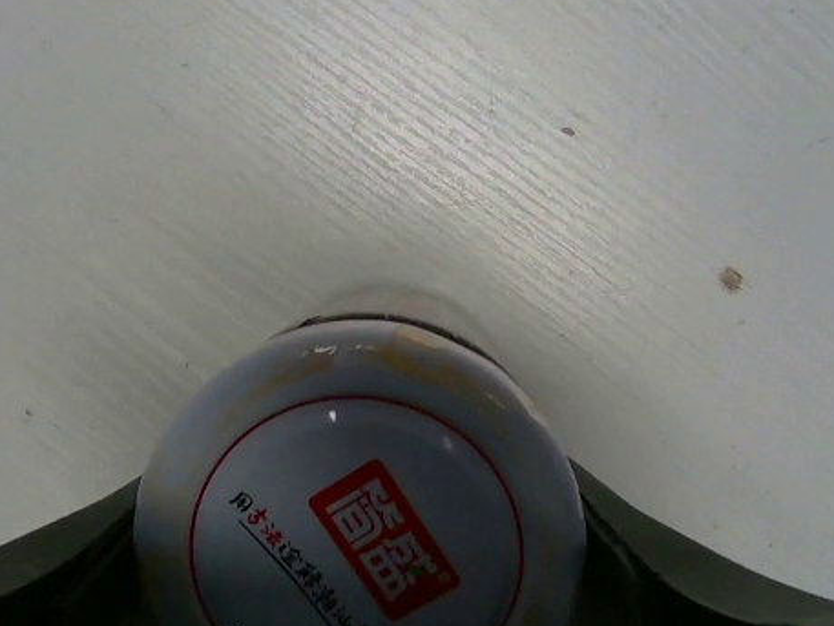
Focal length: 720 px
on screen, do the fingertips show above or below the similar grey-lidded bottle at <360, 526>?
above
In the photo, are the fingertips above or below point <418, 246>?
below
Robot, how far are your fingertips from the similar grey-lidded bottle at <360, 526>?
approximately 0.057 meters
